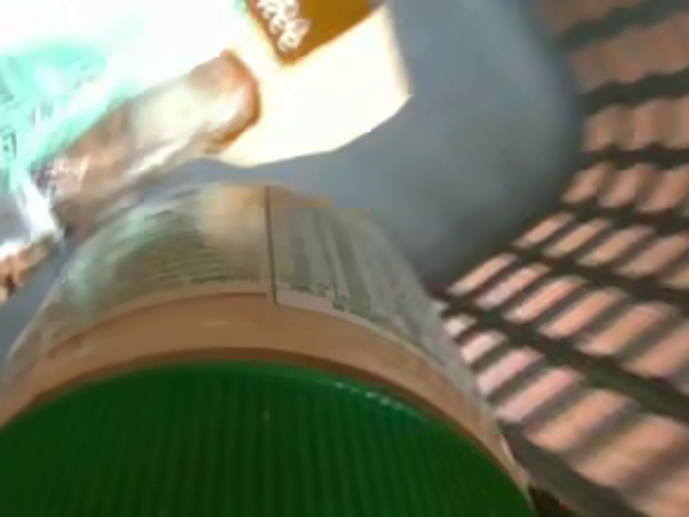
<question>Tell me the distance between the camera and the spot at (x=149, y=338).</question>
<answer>2.9 inches</answer>
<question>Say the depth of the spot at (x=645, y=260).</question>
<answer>11.4 inches</answer>
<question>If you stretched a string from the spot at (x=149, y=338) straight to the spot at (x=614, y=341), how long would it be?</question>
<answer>8.3 inches</answer>
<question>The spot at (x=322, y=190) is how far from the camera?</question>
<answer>13.6 inches</answer>
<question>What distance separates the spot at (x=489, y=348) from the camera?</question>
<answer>11.5 inches</answer>
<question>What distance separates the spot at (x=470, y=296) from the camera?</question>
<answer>13.1 inches</answer>
